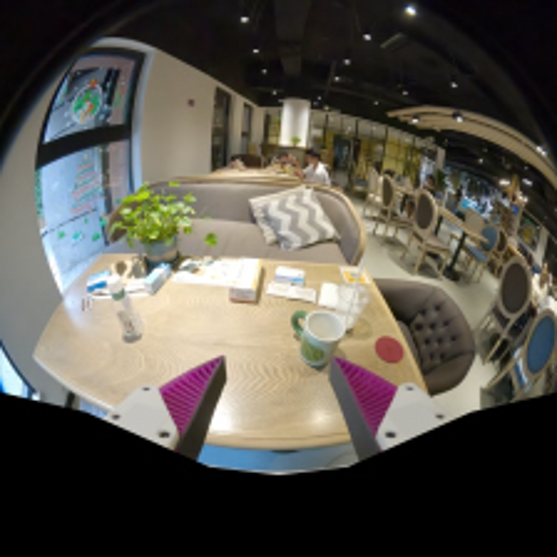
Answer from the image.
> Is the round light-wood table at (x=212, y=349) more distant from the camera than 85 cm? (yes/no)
No.
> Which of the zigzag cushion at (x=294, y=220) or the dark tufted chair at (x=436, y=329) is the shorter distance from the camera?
Measured from the camera, the closer of the zigzag cushion at (x=294, y=220) and the dark tufted chair at (x=436, y=329) is the dark tufted chair.
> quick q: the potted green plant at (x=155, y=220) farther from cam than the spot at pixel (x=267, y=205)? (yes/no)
No.
